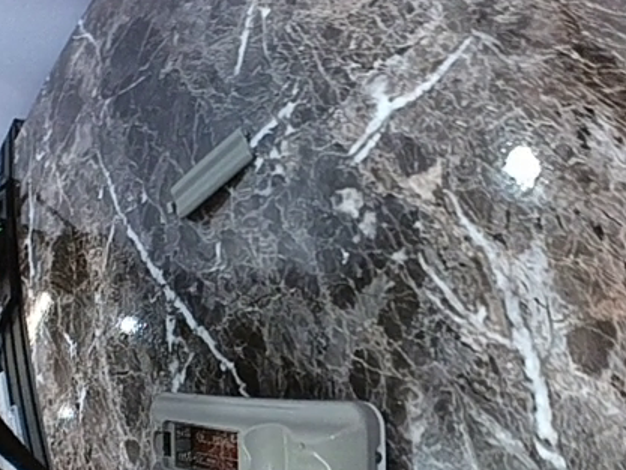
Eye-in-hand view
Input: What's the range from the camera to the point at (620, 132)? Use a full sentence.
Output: The depth of the point at (620, 132) is 143 millimeters.
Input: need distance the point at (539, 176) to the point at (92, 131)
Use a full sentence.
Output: Measured point to point, the point at (539, 176) and the point at (92, 131) are 374 millimeters apart.
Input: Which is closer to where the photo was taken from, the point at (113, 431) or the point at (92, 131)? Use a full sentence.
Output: Checking the point at (113, 431) against the point at (92, 131), the one with less depth is the point at (113, 431).
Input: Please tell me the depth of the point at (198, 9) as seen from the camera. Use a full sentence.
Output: The distance between the lens and the point at (198, 9) is 339 millimeters.
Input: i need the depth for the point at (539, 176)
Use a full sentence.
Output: Judging by eye, the point at (539, 176) is 159 millimeters from the camera.
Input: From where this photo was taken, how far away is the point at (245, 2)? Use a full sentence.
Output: The point at (245, 2) appears at a camera distance of 300 millimeters.
